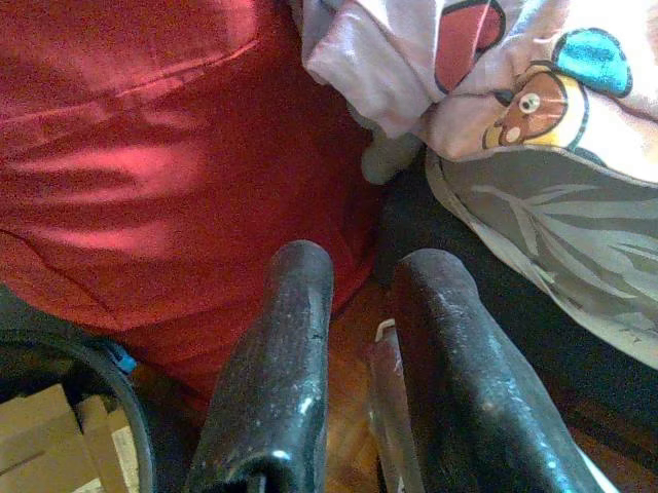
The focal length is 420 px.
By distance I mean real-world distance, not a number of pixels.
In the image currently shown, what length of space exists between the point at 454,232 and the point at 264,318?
0.38 meters

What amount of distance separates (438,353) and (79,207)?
0.873 ft

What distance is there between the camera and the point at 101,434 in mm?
428

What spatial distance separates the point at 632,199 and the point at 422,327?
0.920 ft

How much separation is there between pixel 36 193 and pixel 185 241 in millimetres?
118

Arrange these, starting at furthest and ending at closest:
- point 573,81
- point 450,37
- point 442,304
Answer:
point 450,37, point 573,81, point 442,304

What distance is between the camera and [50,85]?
0.667 ft

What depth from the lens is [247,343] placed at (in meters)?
0.07

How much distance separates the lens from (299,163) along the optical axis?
15.89 inches

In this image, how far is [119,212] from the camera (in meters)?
0.28

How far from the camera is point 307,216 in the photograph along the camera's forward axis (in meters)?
0.46

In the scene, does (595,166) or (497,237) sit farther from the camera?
(497,237)

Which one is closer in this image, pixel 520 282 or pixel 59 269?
pixel 59 269

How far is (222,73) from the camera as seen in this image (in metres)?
0.27

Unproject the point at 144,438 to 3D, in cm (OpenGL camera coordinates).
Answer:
(-14.8, -15.2, -33.2)

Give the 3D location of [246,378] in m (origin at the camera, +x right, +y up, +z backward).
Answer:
(-0.012, -0.019, -0.060)

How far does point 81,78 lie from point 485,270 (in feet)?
1.25

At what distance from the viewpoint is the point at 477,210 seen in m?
0.38

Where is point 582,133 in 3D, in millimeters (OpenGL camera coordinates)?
(138, 63, -220)

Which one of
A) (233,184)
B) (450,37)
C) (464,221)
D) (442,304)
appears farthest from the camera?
(464,221)

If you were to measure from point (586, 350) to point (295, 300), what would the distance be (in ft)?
1.51

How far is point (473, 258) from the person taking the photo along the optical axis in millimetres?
427

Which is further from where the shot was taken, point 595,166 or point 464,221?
point 464,221
